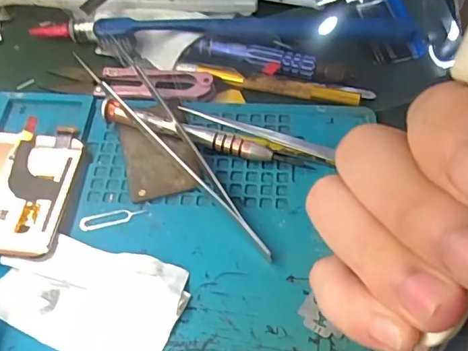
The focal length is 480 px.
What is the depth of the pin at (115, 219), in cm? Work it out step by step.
Edge pixels: (78, 226), (143, 211)
Actual span parallel to the image plane ~ 3.3 cm
Apparent span = sqrt((143 - 78)**2 + (226 - 211)**2) = 67 px
Distance = focal length * actual span / apparent span = 480 * 3.3 / 67 = 23.6 cm
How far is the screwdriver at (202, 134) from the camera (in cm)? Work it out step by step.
Edge pixels: (103, 101), (326, 158)
Actual span parallel to the image plane ~ 12.1 cm
Apparent span = sqrt((326 - 103)**2 + (158 - 101)**2) = 230 px
Distance = focal length * actual span / apparent span = 480 * 12.1 / 230 = 25.3 cm
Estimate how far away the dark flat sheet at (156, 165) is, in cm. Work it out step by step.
Edge pixels: (124, 165), (199, 165)
Actual span parallel to the image plane ~ 4.0 cm
Apparent span = 199 - 124 = 75 px
Distance = focal length * actual span / apparent span = 480 * 4.0 / 75 = 25.6 cm
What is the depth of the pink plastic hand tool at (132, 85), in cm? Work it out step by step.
Edge pixels: (52, 78), (216, 86)
Actual span parallel to the image plane ~ 9.5 cm
Apparent span = sqrt((216 - 52)**2 + (86 - 78)**2) = 164 px
Distance = focal length * actual span / apparent span = 480 * 9.5 / 164 = 27.8 cm
